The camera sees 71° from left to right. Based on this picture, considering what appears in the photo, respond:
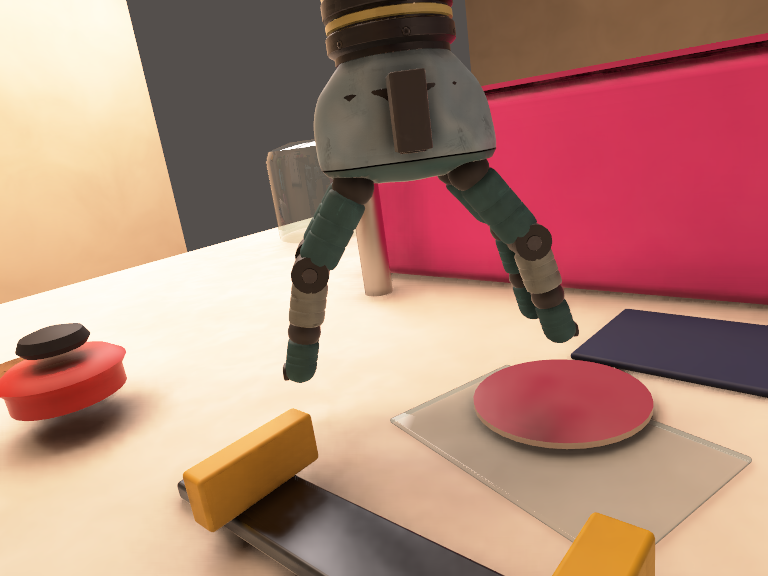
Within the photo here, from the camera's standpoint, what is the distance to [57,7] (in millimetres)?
2882

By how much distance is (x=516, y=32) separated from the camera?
5.85 m

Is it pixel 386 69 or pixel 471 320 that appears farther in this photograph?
pixel 471 320

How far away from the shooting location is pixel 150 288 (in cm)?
69.8

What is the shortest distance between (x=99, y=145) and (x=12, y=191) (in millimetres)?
524

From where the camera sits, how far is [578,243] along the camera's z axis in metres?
0.44

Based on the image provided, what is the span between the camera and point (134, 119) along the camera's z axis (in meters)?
3.23

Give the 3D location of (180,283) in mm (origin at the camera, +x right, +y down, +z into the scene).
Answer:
(-264, -6, 702)

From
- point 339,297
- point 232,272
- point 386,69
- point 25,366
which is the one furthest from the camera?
point 232,272

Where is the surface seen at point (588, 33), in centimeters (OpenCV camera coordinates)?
(203.6, -253.3, 538.7)

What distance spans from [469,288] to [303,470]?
288mm

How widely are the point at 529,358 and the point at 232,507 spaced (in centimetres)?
20.8

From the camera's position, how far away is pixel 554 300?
0.26m

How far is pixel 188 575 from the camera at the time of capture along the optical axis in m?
0.21

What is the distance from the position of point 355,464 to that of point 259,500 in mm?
51

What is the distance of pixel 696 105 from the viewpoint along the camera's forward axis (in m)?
0.36

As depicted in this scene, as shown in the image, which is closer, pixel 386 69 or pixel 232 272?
pixel 386 69

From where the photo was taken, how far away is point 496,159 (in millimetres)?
468

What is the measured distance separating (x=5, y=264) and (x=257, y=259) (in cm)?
269.0

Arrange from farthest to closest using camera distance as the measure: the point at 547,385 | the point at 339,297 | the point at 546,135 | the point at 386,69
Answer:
1. the point at 339,297
2. the point at 546,135
3. the point at 547,385
4. the point at 386,69

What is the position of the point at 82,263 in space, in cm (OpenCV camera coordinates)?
(-171.6, -13.9, 307.9)

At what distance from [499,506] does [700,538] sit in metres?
0.07

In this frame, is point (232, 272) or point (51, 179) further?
point (51, 179)
